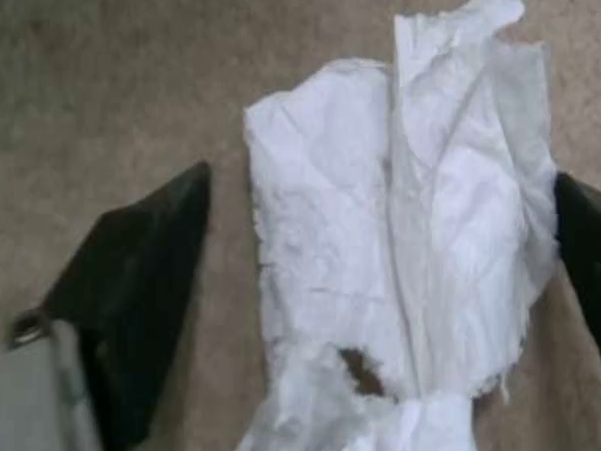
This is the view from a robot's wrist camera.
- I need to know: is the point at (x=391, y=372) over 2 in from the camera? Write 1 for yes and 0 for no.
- 1
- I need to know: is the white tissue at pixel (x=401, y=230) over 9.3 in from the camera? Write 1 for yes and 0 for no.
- 0
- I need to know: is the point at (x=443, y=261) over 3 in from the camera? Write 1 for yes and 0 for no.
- 1
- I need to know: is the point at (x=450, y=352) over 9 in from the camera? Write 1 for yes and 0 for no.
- 0
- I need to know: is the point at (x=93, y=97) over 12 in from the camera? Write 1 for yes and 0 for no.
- 0
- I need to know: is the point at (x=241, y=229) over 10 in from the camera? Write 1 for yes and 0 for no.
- 0
